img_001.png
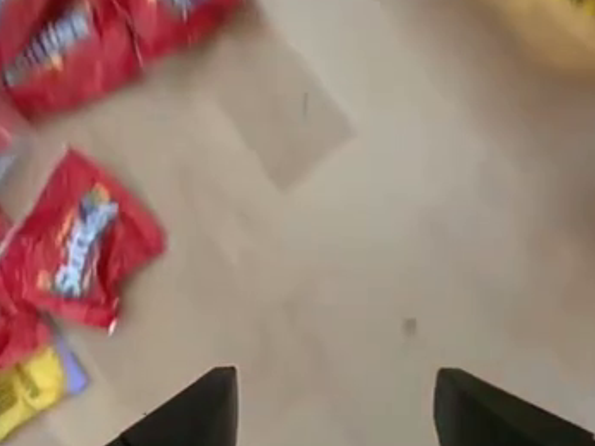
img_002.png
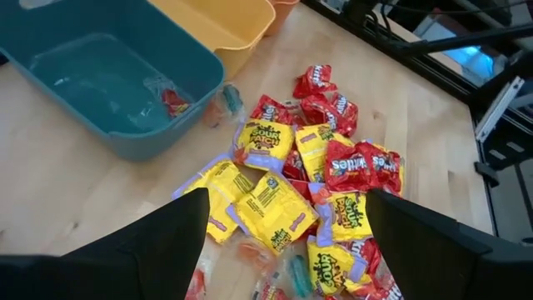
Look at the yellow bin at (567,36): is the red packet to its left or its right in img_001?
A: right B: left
B
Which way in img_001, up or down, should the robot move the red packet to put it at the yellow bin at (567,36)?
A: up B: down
A
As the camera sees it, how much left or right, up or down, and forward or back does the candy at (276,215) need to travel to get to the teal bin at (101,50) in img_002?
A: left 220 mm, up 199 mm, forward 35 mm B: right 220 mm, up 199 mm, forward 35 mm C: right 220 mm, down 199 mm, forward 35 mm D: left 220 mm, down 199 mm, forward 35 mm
A
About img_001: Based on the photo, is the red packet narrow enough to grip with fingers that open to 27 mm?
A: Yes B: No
B
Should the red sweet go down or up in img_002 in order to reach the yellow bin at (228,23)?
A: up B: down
A
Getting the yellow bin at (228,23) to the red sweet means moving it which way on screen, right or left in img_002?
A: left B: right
B
